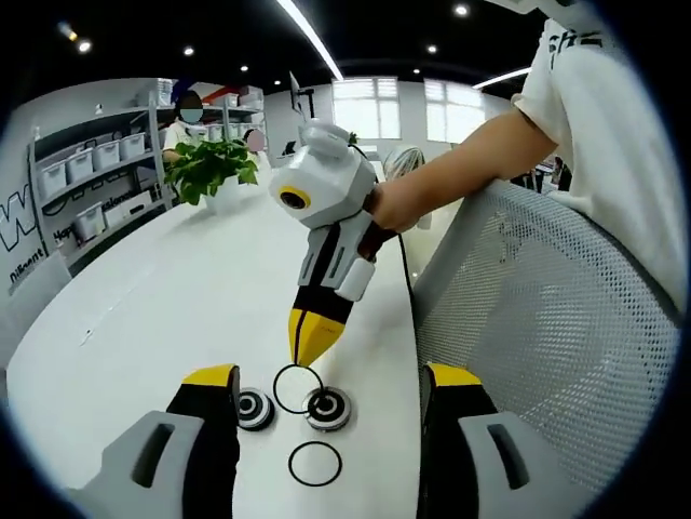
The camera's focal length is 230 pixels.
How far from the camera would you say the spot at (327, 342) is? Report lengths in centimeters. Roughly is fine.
17
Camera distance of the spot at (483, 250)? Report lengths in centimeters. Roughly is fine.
21
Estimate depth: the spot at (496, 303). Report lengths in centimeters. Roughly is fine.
18
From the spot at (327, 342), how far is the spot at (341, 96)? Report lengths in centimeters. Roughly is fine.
593
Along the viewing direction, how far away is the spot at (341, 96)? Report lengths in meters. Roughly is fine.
4.46
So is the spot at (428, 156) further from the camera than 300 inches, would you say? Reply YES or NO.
NO.
